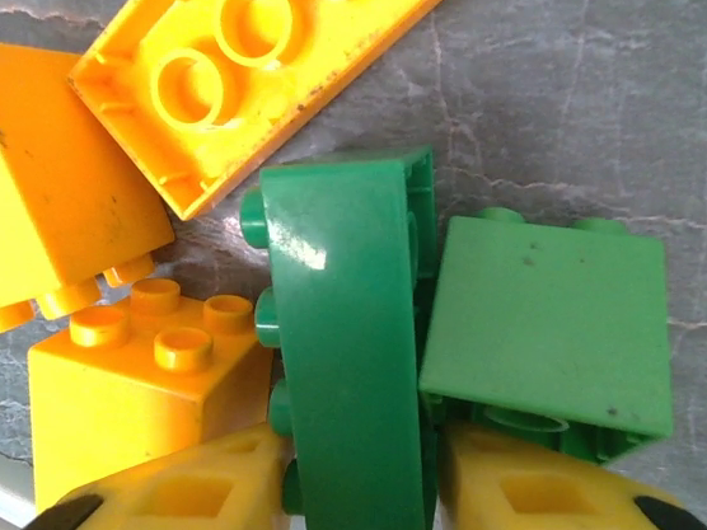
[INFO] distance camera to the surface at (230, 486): 2.7 in
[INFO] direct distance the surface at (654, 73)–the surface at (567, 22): 0.6 in
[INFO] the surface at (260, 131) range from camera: 3.4 in
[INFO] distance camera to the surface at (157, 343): 3.3 in
